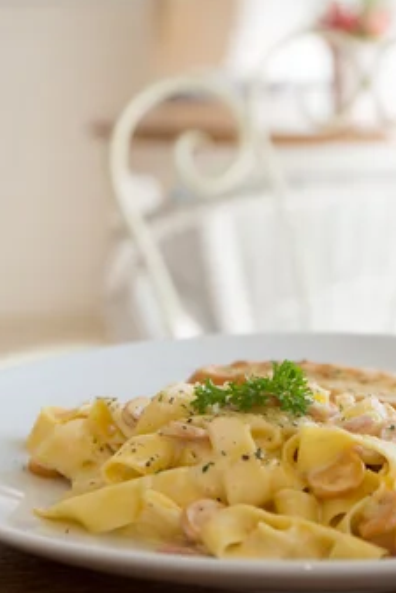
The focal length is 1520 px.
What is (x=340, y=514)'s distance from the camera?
733mm

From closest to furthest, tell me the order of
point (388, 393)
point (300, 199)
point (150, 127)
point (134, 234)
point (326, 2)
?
point (388, 393) < point (134, 234) < point (300, 199) < point (150, 127) < point (326, 2)

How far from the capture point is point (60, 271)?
187 inches

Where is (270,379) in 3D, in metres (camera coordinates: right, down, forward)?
(0.04, 0.04, 0.80)

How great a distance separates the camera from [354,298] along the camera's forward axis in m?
2.31

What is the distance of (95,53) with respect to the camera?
463 centimetres

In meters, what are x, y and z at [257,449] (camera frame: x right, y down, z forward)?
(0.03, 0.08, 0.75)

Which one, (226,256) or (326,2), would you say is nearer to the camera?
(226,256)

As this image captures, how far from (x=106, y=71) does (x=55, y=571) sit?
3.96 metres

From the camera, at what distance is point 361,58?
3.21 m

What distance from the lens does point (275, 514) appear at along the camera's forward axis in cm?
72

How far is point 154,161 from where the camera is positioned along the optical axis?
3.17 m

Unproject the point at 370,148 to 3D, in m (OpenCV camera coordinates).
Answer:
(0.33, -0.28, 2.91)

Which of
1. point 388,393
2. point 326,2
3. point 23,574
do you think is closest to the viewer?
point 23,574

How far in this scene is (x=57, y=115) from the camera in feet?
15.3

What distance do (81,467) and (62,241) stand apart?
3.93m

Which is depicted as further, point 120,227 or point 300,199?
point 120,227

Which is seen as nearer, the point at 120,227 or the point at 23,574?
the point at 23,574

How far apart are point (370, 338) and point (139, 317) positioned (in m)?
1.10

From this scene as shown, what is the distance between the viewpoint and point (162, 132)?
2956 millimetres

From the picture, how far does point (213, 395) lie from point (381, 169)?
2089 mm

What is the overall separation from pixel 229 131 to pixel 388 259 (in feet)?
2.16

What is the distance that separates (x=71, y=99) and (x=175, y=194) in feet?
5.88
